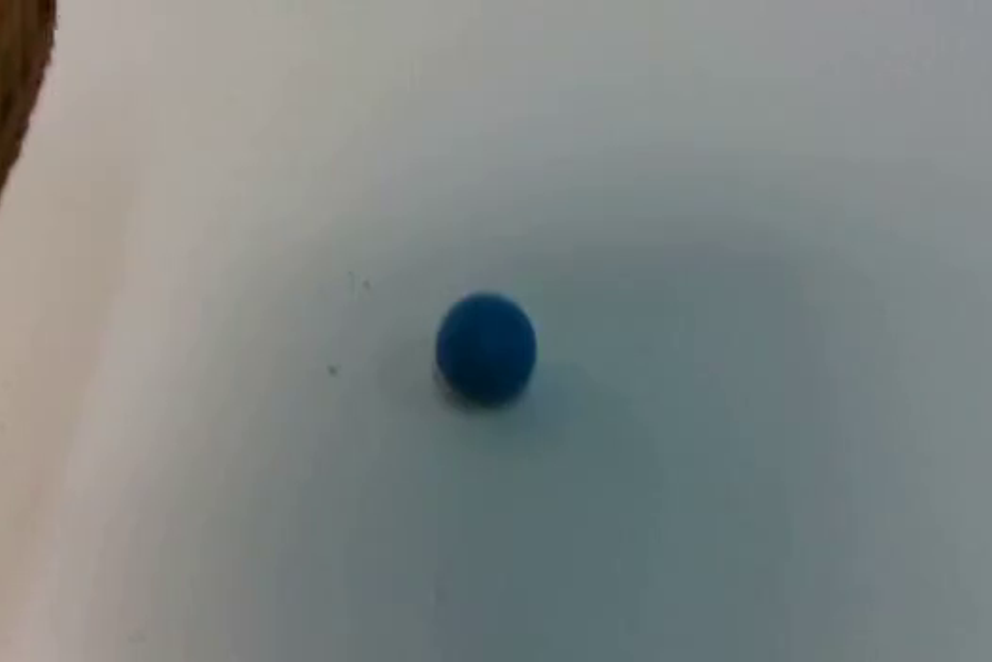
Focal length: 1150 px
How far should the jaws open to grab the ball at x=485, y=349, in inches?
1.6 in
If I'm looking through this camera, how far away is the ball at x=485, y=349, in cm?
44.1 cm
